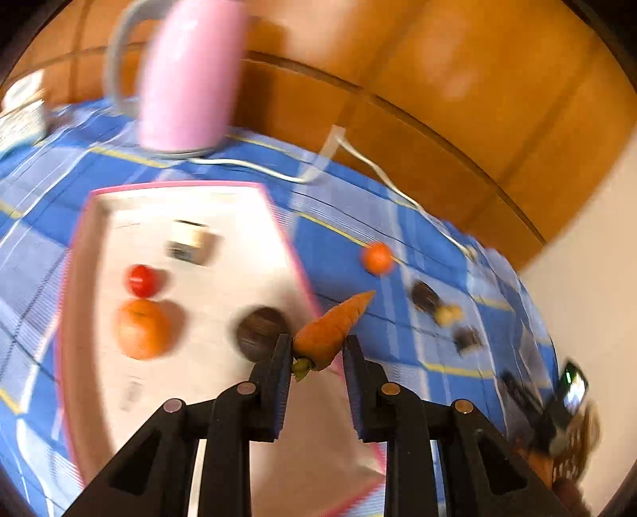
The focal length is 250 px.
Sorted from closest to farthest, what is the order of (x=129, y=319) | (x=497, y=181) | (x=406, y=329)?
(x=129, y=319), (x=406, y=329), (x=497, y=181)

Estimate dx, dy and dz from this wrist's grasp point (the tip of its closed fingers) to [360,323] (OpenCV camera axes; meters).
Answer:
(0.044, 0.012, 0.108)

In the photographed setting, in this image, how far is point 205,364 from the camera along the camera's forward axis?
15.1 cm

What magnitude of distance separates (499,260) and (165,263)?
30.73 inches

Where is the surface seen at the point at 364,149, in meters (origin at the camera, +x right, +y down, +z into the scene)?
(0.095, -0.256, 0.437)

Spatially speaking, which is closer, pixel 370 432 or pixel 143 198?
pixel 370 432

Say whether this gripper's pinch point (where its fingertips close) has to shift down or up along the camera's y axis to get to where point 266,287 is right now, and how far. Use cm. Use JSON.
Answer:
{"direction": "up", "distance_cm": 2.6}

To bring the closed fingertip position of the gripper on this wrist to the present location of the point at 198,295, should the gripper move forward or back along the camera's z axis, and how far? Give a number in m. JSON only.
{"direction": "forward", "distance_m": 0.048}

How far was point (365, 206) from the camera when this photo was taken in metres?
0.386

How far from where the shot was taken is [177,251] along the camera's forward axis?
0.562 ft

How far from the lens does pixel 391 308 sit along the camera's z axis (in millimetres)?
274

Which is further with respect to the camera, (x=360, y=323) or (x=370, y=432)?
(x=360, y=323)

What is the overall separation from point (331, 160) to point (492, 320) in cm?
43.7

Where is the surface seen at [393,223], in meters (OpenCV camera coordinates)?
(0.131, -0.091, 0.397)

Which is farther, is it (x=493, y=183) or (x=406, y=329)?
(x=493, y=183)

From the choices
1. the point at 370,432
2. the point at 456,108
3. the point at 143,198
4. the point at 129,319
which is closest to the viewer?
the point at 370,432

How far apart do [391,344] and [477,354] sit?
179mm

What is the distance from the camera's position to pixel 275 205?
0.286 meters

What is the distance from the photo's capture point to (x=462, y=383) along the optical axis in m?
0.249

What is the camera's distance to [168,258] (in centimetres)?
18.5

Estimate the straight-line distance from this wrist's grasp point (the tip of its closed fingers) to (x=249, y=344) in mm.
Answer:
51

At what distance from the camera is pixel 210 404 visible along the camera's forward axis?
2.79 inches

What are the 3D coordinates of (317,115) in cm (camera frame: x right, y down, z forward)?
(0.1, -30.4, 39.0)

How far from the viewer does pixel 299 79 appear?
33.5 centimetres

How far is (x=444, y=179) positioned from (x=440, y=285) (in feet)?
0.888

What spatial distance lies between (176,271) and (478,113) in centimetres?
57.1

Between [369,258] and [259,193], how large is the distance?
0.143m
